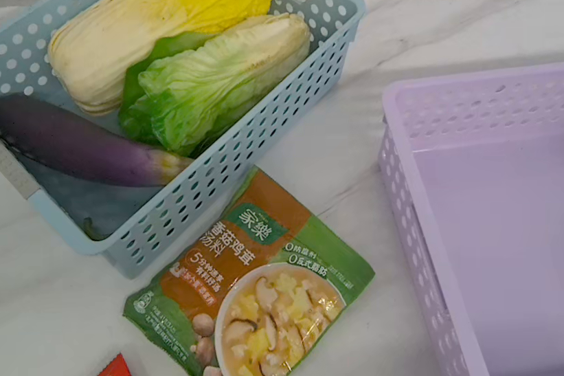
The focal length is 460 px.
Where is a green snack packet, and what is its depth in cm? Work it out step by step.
Location: (240, 308)
Opposite edges: (183, 368), (317, 218)
Size in the image = sqrt((317 - 183)**2 + (368 - 218)**2) = 201 px
Actual size ~ 14.4 cm
Depth = focal length * actual size / size in the image = 460 * 14.4 / 201 = 33.0 cm
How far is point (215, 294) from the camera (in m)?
0.342
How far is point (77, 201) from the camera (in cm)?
38.2
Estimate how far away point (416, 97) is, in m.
0.362
